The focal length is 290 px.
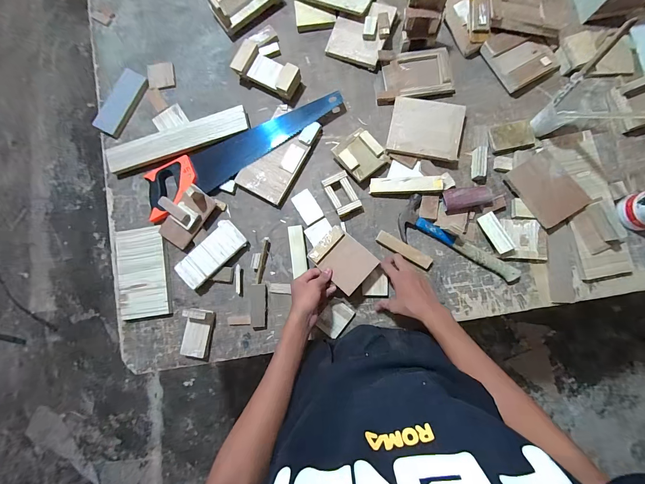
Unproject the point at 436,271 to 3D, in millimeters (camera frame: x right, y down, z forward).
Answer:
(260, 66, 650)

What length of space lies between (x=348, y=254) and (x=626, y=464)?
1.787m

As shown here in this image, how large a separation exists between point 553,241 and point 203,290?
81.2 cm

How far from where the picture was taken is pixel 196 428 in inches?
59.50

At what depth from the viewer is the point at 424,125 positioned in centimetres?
66.4

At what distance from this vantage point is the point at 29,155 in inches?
63.69

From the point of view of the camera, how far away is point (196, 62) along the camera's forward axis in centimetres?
73.7

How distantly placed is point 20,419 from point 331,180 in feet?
7.285

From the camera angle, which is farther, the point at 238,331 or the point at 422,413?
the point at 238,331

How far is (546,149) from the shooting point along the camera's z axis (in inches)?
24.84

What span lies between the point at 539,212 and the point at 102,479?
90.64 inches

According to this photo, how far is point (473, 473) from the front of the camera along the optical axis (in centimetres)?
22.6

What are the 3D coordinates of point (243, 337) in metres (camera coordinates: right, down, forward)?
(-0.185, 0.223, 0.667)

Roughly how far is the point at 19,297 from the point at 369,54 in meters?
2.210

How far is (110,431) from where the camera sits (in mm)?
1545

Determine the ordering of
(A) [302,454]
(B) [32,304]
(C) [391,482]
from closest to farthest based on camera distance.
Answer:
(C) [391,482]
(A) [302,454]
(B) [32,304]

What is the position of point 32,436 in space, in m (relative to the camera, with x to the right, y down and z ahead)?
(-1.581, 1.062, 1.558)

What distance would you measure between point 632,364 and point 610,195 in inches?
52.04

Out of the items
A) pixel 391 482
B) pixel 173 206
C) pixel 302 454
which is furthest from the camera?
pixel 173 206

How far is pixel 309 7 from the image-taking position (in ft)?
2.314

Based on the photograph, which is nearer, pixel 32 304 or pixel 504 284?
pixel 504 284

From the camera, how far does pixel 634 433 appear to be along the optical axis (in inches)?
52.68

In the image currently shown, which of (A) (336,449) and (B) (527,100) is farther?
(B) (527,100)
